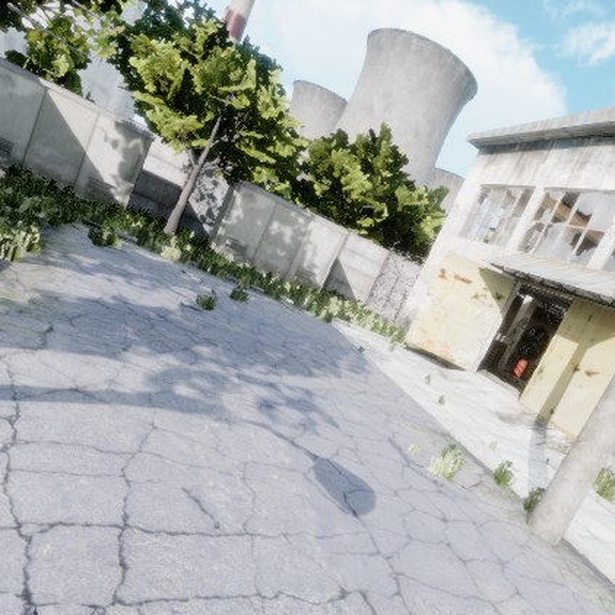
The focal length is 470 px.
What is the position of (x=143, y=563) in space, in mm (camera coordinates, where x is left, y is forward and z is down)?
(1088, 3138, 1729)

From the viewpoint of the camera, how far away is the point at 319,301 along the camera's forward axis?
1917 cm

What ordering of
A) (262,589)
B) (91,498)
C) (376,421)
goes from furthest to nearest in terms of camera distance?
(376,421)
(91,498)
(262,589)

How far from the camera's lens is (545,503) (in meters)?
6.22

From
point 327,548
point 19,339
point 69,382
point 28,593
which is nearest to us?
point 28,593

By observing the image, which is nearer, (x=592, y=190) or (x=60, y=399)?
(x=60, y=399)

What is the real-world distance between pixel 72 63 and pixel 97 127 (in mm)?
13250

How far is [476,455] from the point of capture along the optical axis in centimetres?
856

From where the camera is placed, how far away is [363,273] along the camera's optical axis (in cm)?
2738

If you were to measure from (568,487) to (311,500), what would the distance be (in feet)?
12.7

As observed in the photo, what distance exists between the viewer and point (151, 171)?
2311cm

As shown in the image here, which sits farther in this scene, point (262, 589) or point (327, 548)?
point (327, 548)

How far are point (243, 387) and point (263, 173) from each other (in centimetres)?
1606

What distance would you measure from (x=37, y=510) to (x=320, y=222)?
19.6m

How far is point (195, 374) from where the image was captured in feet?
22.3

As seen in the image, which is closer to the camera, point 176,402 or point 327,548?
point 327,548

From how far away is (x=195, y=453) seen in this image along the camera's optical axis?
186 inches

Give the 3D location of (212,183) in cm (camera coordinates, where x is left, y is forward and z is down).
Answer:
(452, 2395, -597)

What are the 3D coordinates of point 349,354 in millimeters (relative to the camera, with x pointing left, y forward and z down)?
(-1235, 13003, 1352)

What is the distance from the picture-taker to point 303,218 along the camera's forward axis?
21.7 metres

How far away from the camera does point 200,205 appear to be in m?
24.1

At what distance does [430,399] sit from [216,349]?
241 inches

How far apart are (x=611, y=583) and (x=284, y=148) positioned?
17524 mm
